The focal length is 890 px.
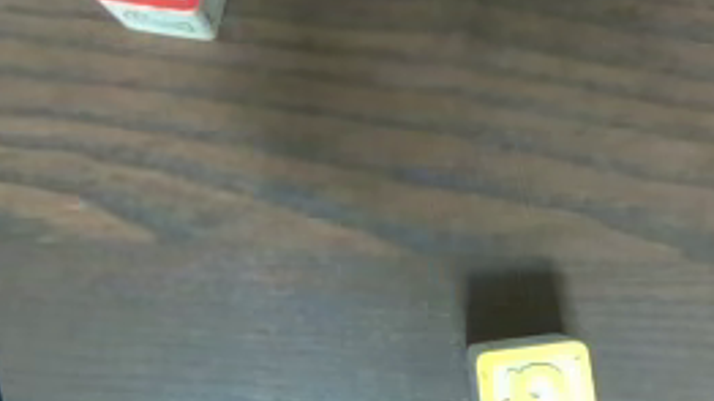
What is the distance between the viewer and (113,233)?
274 millimetres

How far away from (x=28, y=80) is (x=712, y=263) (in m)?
0.217

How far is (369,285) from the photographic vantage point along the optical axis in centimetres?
27.0

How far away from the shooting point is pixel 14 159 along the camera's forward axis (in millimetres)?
277

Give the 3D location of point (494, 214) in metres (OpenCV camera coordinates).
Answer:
(0.042, 0.004, 0.270)

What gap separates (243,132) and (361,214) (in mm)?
44

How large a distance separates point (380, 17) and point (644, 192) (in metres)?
0.099

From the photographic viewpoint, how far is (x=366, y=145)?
0.898 ft

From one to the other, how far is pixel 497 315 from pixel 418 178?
0.047m

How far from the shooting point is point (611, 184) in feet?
0.884

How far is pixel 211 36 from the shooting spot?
10.80 inches

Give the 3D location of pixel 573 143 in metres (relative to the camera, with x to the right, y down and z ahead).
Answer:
(0.068, -0.018, 0.271)

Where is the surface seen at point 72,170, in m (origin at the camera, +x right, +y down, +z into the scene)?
(-0.085, -0.010, 0.276)

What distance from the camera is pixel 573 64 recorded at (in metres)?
0.273

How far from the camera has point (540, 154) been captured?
27.1cm

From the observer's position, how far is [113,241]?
0.274 meters

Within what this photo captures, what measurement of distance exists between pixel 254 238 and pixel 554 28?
114mm

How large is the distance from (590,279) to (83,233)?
153 mm
